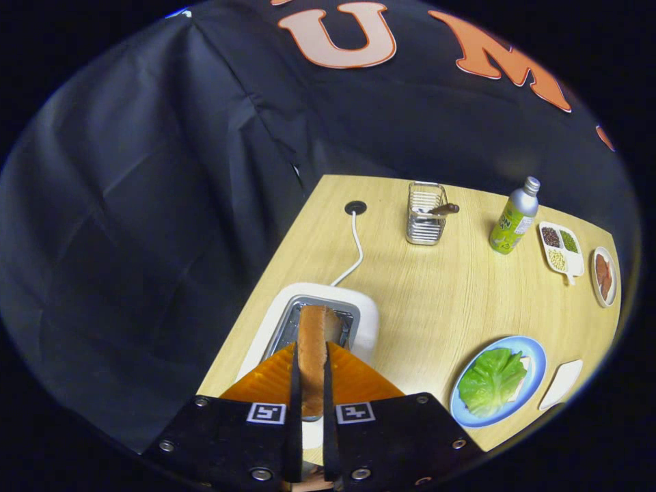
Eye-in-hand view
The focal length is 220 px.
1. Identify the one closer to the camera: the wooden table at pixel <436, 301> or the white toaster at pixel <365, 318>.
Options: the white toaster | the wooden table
the white toaster
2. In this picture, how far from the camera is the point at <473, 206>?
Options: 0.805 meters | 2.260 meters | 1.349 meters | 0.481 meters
0.481 meters
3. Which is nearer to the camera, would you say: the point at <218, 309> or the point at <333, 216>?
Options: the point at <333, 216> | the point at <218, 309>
the point at <333, 216>
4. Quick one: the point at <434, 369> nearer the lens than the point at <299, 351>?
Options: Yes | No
No
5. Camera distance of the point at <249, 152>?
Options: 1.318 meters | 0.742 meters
0.742 meters
